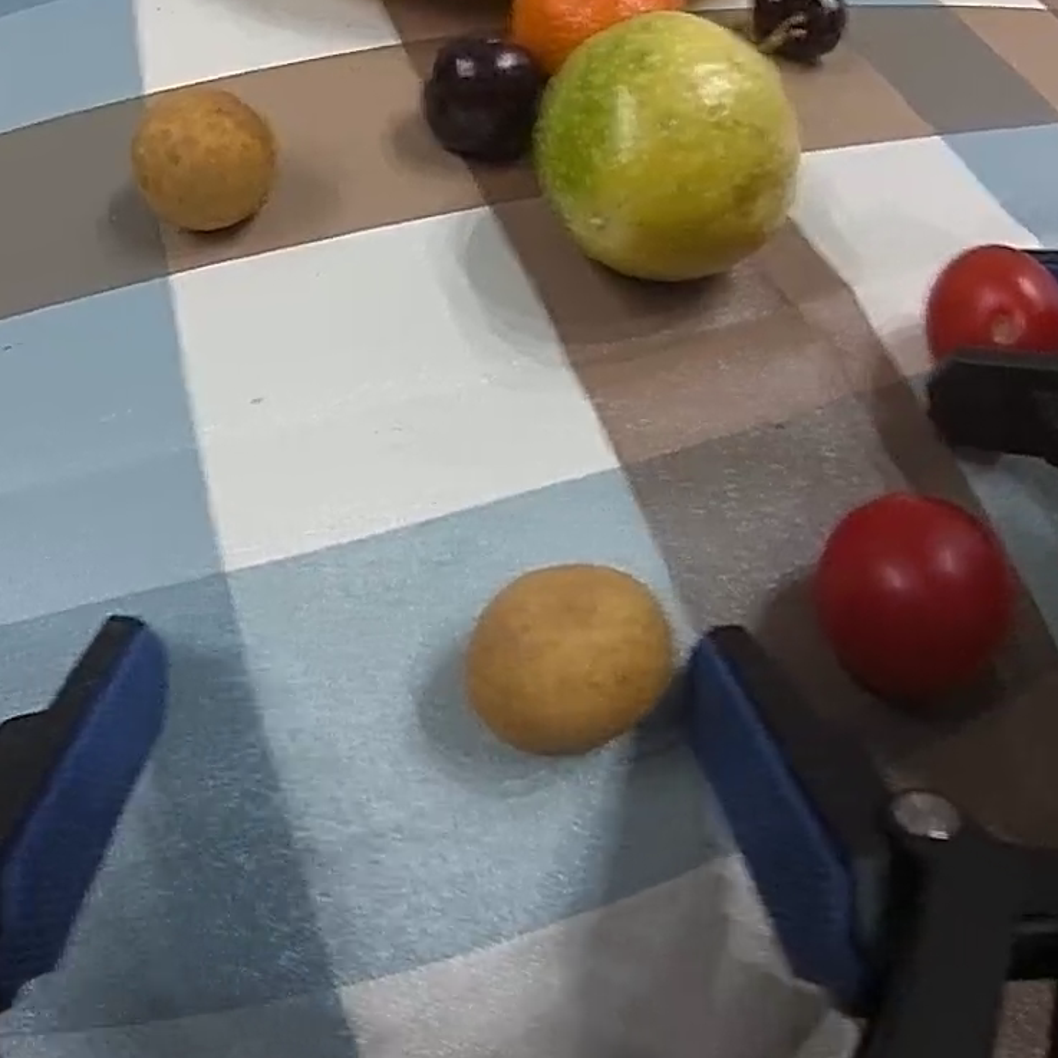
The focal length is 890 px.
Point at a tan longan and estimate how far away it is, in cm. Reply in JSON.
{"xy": [567, 659], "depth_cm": 12.0}
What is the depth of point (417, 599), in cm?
15.5
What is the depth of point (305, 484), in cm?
16.8
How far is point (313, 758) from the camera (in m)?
0.138
